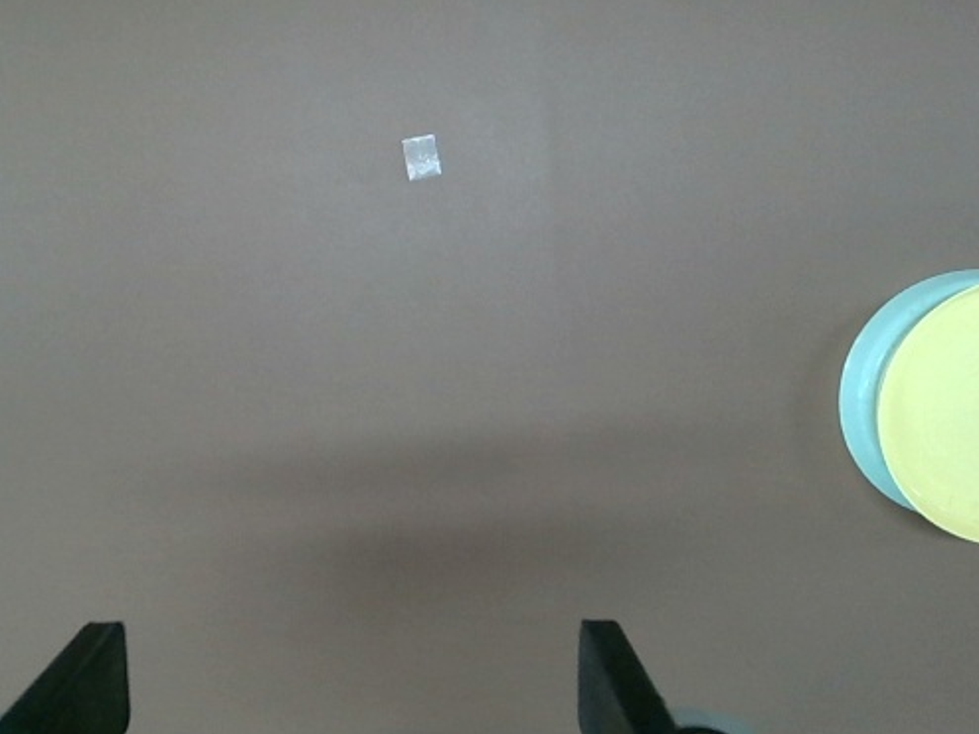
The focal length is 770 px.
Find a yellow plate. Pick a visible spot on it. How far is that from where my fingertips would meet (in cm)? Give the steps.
Where the fingertips would meet: pixel (353, 638), depth ≈ 16.4 cm
Yellow plate: pixel (972, 442), depth ≈ 49.6 cm
Ahead = object depth - fingertip depth = 49.6 - 16.4 = 33.2 cm
Right of the fingertips ≈ 38.3 cm
Down from the fingertips ≈ -0.1 cm
Straight-line distance = sqrt(ahead^2 + right^2 + down^2) = sqrt(33.2^2 + 38.3^2 + (-0.1)^2) = 50.7 cm
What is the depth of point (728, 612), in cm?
57.8
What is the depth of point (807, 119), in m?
0.532
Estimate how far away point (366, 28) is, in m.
0.544
